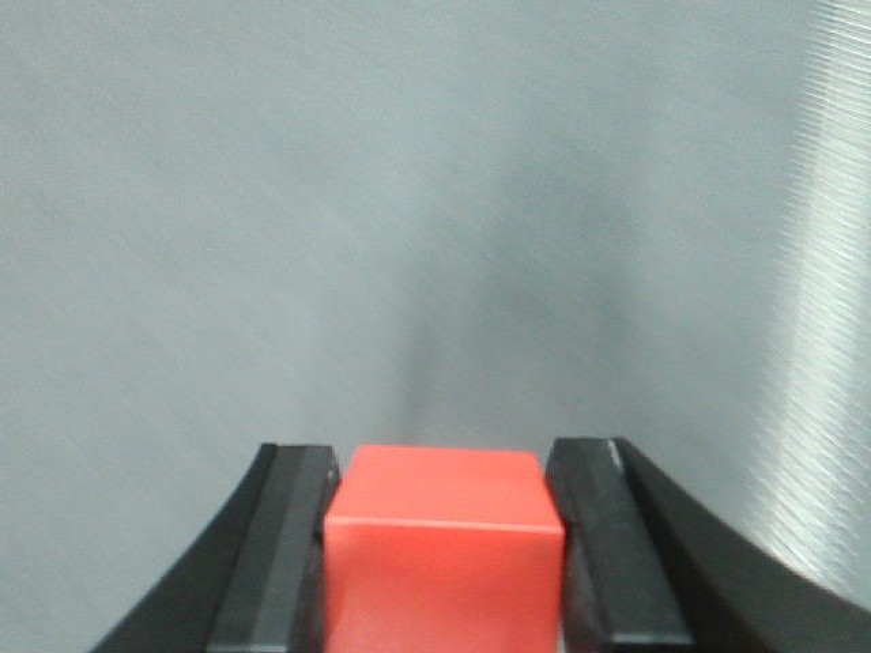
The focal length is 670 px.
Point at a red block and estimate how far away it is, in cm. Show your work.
Position in the image: (442, 538)
Endpoints: (325, 548), (562, 548)
Size in the image = 562 - 325 = 237 px
Physical size: about 3.3 cm
Depth = focal length * physical size / size in the image = 670 * 3.3 / 237 = 9.3 cm
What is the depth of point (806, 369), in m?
0.299
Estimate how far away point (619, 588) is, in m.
0.079
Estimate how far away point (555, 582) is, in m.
0.096
